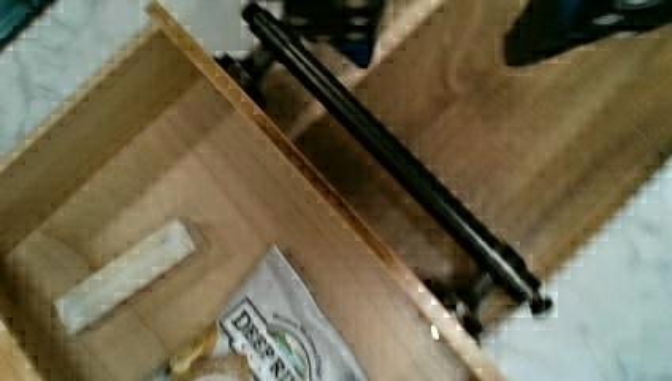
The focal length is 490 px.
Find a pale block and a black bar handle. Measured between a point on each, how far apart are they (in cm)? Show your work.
Pale block: at (122, 275), depth ≈ 38.0 cm
Black bar handle: at (397, 159), depth ≈ 34.3 cm
Gap in the image plane ≈ 22.6 cm
Depth gap = 38.0 - 34.3 = 3.7 cm
Straight-line distance = √(gap in the image plane² + depth gap²) = √(22.6² + 3.7²) = 22.9 cm
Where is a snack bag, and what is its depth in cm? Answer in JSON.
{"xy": [278, 340], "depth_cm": 35.8}
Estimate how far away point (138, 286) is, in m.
0.380
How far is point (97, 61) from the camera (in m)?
0.475
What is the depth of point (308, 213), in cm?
40.2
